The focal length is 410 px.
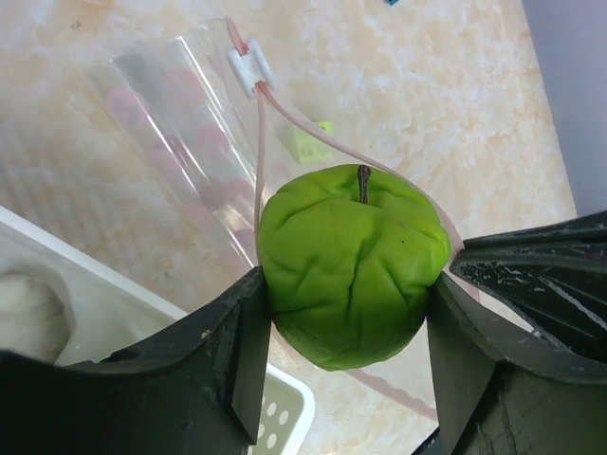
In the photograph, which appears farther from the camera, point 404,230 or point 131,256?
point 131,256

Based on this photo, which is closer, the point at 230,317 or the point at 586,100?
the point at 230,317

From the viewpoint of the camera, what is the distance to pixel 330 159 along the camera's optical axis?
0.371 meters

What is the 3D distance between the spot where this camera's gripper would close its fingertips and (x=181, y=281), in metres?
0.188

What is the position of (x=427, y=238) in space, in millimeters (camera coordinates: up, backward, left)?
(-3, -122, -38)

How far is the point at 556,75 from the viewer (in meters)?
0.572

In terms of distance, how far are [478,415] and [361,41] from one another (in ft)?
1.269

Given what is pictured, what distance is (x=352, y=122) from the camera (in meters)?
0.385

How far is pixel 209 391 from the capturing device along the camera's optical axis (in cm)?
8.0

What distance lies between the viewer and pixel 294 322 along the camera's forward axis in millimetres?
124

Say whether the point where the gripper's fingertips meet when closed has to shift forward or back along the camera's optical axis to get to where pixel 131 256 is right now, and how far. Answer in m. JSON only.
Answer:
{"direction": "forward", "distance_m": 0.142}

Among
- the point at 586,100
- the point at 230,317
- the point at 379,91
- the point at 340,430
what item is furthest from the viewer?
the point at 586,100

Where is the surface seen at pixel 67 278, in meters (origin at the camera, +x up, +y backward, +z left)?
(-0.031, -0.268, 0.144)

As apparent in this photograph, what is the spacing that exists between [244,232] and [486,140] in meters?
0.331

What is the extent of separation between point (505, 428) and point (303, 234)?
73 mm

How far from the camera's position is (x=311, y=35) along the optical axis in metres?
0.369

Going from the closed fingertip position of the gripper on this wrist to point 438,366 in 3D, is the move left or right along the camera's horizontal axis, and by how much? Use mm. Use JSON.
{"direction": "right", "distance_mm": 23}

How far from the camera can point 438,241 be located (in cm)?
12.4

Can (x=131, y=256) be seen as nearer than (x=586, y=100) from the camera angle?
Yes

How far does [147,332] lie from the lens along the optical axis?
289 millimetres

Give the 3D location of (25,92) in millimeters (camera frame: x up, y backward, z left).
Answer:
(82, -266, 168)

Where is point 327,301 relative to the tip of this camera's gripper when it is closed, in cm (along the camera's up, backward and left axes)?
(-0.2, 3.1, 0.9)

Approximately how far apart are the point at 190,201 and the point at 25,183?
0.097m

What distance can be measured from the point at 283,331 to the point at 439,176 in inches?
14.07

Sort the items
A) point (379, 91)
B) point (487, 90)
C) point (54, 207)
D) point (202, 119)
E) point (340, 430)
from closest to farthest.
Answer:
1. point (54, 207)
2. point (202, 119)
3. point (340, 430)
4. point (379, 91)
5. point (487, 90)

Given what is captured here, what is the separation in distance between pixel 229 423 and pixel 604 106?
2.244 feet

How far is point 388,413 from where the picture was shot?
15.28 inches
